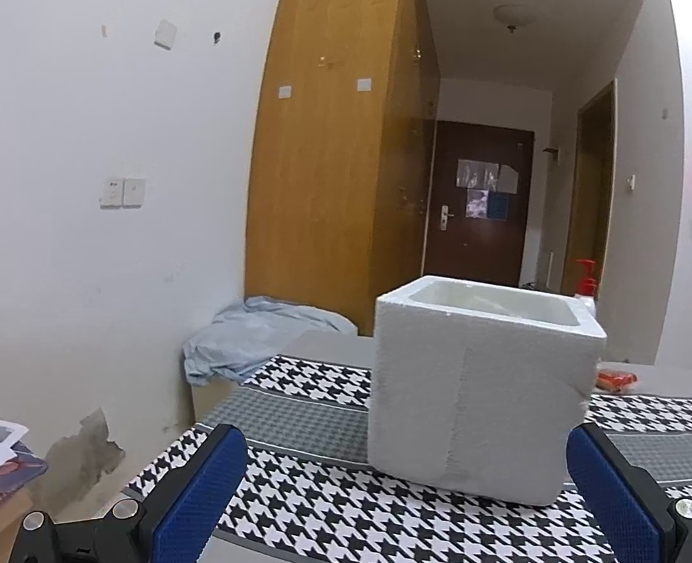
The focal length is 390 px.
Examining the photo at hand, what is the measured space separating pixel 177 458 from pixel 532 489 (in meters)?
0.327

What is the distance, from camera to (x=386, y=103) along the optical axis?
150.3 centimetres

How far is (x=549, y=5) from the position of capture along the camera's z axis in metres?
1.840

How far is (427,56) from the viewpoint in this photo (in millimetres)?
2528

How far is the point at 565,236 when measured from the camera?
275.7cm

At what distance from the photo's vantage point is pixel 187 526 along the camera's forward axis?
0.071m

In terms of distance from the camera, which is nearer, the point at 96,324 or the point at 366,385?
the point at 366,385

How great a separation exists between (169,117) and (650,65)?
214.8 centimetres

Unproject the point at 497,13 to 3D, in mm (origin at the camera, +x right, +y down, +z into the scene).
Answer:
(986, -1971, 2138)

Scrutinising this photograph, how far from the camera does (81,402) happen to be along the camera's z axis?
2.886ft

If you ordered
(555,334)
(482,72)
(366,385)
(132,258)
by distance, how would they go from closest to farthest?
(555,334)
(366,385)
(132,258)
(482,72)

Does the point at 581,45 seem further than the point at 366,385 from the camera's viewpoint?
Yes

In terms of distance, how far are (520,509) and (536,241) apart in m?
3.942

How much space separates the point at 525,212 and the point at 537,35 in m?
1.909

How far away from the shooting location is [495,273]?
3.865m

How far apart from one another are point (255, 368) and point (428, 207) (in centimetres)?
315.9

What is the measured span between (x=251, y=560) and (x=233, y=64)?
1.647 m

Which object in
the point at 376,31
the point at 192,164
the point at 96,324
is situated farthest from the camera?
the point at 376,31

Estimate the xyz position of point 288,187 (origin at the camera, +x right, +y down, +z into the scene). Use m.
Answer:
(-0.256, -0.411, 1.654)

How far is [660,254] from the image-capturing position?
49.69 inches

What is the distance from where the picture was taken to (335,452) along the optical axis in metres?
0.359

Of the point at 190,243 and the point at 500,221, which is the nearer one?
the point at 190,243

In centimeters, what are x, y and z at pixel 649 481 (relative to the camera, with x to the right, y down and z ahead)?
(6.9, 4.6, 6.0)
